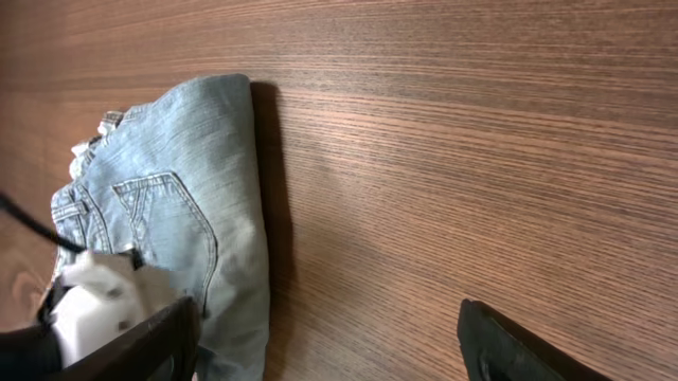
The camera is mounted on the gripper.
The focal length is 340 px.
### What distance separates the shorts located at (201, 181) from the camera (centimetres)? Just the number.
24.9

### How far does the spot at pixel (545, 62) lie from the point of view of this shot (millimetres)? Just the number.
164

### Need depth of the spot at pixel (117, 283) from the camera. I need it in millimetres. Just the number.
196

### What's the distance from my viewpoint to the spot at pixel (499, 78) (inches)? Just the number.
6.9

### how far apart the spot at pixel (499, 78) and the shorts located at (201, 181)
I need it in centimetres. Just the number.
20.3

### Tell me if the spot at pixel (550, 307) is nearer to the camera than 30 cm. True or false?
True.

